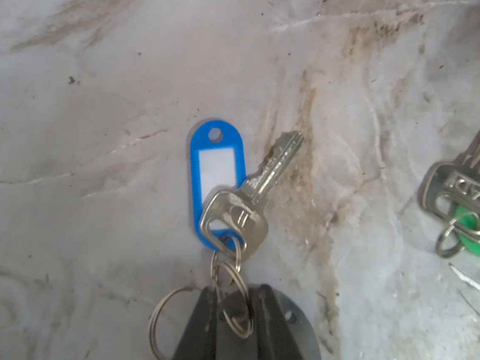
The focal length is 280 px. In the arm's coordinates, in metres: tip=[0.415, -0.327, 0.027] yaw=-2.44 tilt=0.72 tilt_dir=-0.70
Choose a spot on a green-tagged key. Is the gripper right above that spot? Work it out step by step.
Green-tagged key: pixel (469, 196)
Where the gripper would land: (235, 299)
Error right in the image ≈ 0.084 m
Error up in the image ≈ 0.033 m
Image right, in the arm's axes = (cos(yaw), sin(yaw)) = (cos(-2.44), sin(-2.44)) = (-0.764, -0.645)
Image up, in the arm's axes = (-sin(yaw), cos(yaw)) = (0.645, -0.764)
Move = error right * image right + error up * image up = 0.084 * (-0.764, -0.645) + 0.033 * (0.645, -0.764) = (-0.043, -0.079) m
New position = tip + move = (0.415, -0.327) + (-0.043, -0.079) = (0.372, -0.406) m
Length of the move = sqrt((-0.043)^2 + (-0.079)^2) = 0.090 m
Lined up (within 0.02 m)? 0.090 >= 0.02, so no
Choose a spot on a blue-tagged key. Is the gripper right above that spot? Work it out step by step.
Blue-tagged key: pixel (232, 217)
Where the gripper would land: (235, 299)
Error right in the image ≈ -0.002 m
Error up in the image ≈ 0.028 m
Image right, in the arm's axes = (cos(yaw), sin(yaw)) = (cos(-2.44), sin(-2.44)) = (-0.764, -0.645)
Image up, in the arm's axes = (-sin(yaw), cos(yaw)) = (0.645, -0.764)
Move = error right * image right + error up * image up = -0.002 * (-0.764, -0.645) + 0.028 * (0.645, -0.764) = (0.020, -0.020) m
New position = tip + move = (0.415, -0.327) + (0.020, -0.020) = (0.435, -0.347) m
Length of the move = sqrt(0.020^2 + (-0.020)^2) = 0.028 m
Lined up (within 0.02 m)? 0.028 >= 0.02, so no
